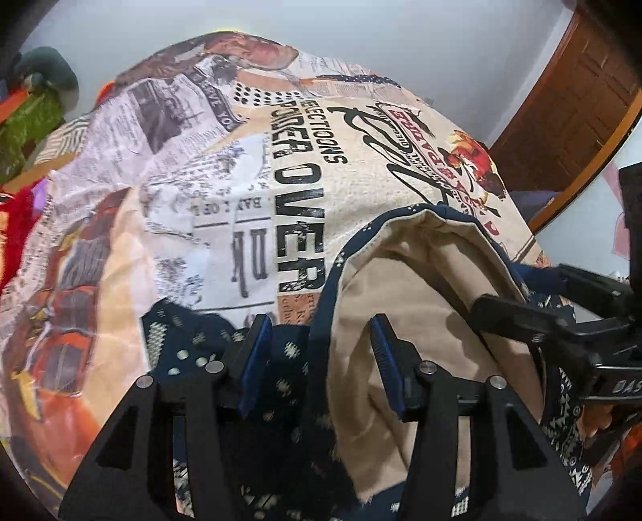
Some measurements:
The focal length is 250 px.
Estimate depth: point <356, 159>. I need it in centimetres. It's about 22.7 cm away.
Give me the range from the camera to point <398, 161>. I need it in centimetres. Somewhere near 25.2 cm.
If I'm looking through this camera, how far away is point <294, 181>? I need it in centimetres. Around 20.3 cm.
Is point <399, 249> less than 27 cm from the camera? Yes
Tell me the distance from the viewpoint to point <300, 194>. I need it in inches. Approximately 8.0 in.
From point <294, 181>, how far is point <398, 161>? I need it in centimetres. Best guess: 12.7 cm.
